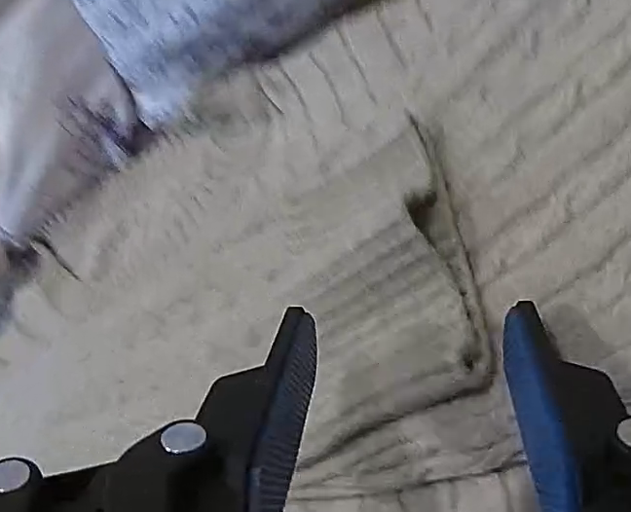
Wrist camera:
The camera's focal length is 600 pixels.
> Which one is deeper in the image, the surface at (108, 446) or the surface at (501, 30)? Answer in a sentence.
In this photo, of the surface at (501, 30) and the surface at (108, 446), the more distant one is the surface at (108, 446).
> Work out how far the surface at (414, 288) is from the surface at (108, 446). Answer in a sentence.
The distance from the surface at (414, 288) to the surface at (108, 446) is 16.6 cm.
> What depth does the camera see the surface at (323, 400) at? Answer in a sentence.
From where the picture was taken, the surface at (323, 400) is about 16.2 cm away.
> Would the surface at (176, 317) be more than 40 cm from the camera in this shot?
no
